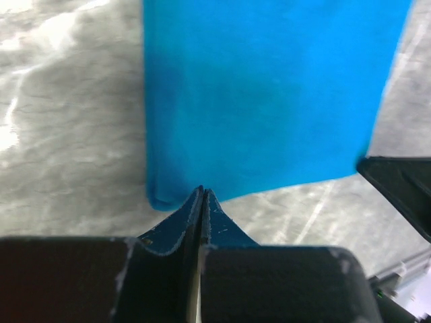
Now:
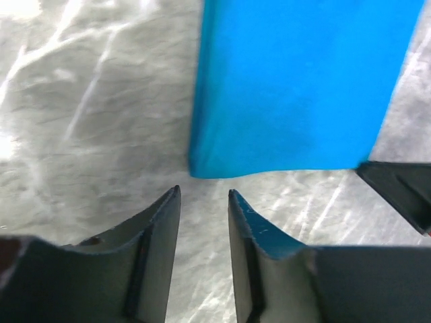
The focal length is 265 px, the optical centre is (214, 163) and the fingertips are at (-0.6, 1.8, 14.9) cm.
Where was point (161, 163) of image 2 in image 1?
[103, 207]
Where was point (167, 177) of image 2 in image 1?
[113, 219]
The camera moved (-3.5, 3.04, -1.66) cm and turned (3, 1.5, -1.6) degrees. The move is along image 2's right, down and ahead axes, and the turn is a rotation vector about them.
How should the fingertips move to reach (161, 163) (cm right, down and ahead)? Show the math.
In image 1: (103, 207)
Lens distortion: small
With the camera's turn undone = (103, 207) rotated by (-3, -1.5, 1.6) degrees = (92, 219)
Disparity in x = 92 - 161 = -69 px
Pixels from centre = 92 - 214 = -122 px
Depth = (focal length * move right - pixels from centre * move ahead) / disparity = (265 * (-3.5) - (-122) * (-1.66)) / (-69) = (-927.5 - 202.52) / (-69) = -1130.02 / (-69) = 16.4 cm
Right of the camera = (x - centre x) * depth / focal length = (161 - 214) * 16.4 / 265 = -3.3 cm
Down from the camera = (y - centre y) * depth / focal length = (163 - 163) * 16.4 / 265 = 0.0 cm
Offset = (right, down, depth) - fingertips = (-3.3, 0.0, 16.4) - (-0.6, 1.8, 14.9) = (-2.7, -1.8, 1.5) cm
Between the fingers? no
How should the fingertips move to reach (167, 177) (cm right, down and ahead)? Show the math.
In image 1: (113, 219)
Lens distortion: small
With the camera's turn undone = (113, 219) rotated by (-3, -1.5, 1.6) degrees = (102, 231)
Disparity in x = 102 - 167 = -65 px
Pixels from centre = 102 - 214 = -112 px
Depth = (focal length * move right - pixels from centre * move ahead) / disparity = (265 * (-3.5) - (-112) * (-1.66)) / (-65) = (-927.5 - 185.92) / (-65) = -1113.42 / (-65) = 17.1 cm
Right of the camera = (x - centre x) * depth / focal length = (167 - 214) * 17.1 / 265 = -3.0 cm
Down from the camera = (y - centre y) * depth / focal length = (177 - 163) * 17.1 / 265 = 0.9 cm
Offset = (right, down, depth) - fingertips = (-3.0, 0.9, 17.1) - (-0.6, 1.8, 14.9) = (-2.4, -0.9, 2.2) cm
Between the fingers? no
